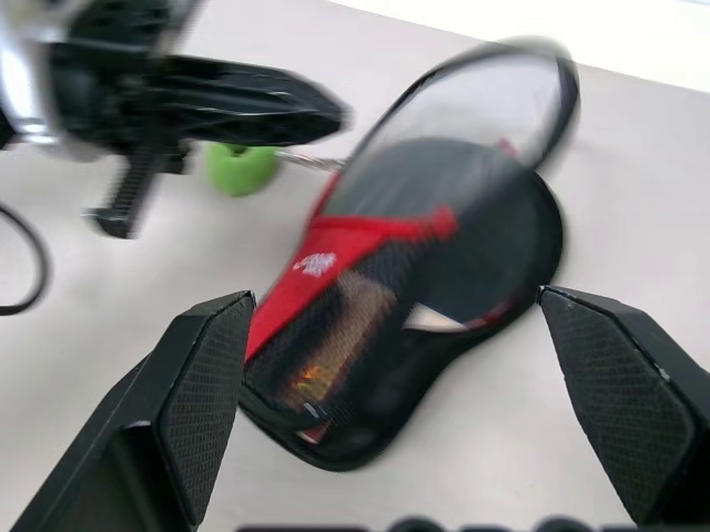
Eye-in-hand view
What distance separates the case at column 316, row 263 from the spot at column 122, row 85? I get 0.137 m.
Of the case at column 316, row 263 and the spot at column 93, row 121, which is a longer way from the camera? I think the case at column 316, row 263.
Verify: the spot at column 447, row 313 has smaller depth from the camera than the spot at column 606, row 429. Return a boolean. false
Checking: how far is the spot at column 93, row 121 from the spot at column 447, row 313? Just about 0.227 m.
